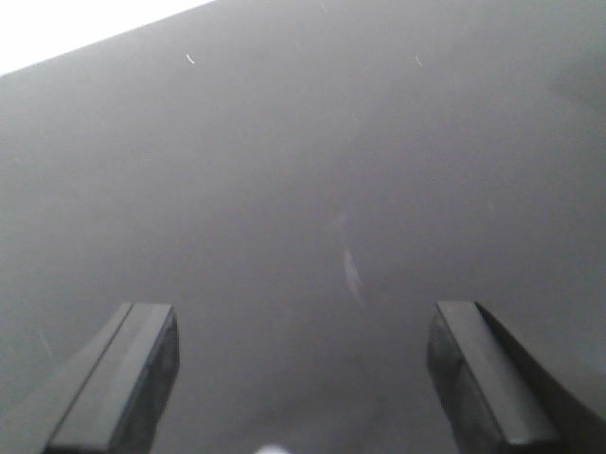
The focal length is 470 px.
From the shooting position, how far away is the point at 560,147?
12.12 inches

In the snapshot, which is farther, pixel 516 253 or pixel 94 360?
pixel 516 253

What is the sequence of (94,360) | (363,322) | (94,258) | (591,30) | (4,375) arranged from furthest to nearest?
(591,30) > (94,258) > (4,375) > (363,322) > (94,360)

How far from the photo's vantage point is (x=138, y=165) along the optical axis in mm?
382

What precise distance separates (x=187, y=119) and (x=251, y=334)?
0.222 meters

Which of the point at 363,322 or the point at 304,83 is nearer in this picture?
the point at 363,322

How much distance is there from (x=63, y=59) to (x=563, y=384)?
592 millimetres

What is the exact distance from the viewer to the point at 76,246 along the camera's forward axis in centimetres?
33.6

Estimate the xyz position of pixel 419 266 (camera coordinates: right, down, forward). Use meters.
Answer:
(0.068, 0.031, 0.270)

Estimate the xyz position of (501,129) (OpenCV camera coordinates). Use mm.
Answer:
(139, -58, 328)

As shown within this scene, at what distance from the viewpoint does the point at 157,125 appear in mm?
413

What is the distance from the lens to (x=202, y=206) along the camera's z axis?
0.337m

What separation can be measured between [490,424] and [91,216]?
1.099 feet

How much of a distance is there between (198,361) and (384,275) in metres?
0.116

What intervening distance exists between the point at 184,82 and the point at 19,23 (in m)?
0.256

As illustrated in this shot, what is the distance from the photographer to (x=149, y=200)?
353 millimetres

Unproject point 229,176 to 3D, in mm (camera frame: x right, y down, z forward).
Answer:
(-55, -27, 351)

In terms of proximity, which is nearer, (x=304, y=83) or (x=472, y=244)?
(x=472, y=244)

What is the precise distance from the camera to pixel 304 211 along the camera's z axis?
1.028 feet

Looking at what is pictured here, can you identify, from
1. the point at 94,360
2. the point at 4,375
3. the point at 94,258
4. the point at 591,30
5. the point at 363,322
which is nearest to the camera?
the point at 94,360

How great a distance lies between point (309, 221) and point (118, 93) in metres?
0.272

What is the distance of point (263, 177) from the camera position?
0.343 m

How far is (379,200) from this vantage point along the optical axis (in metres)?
0.306
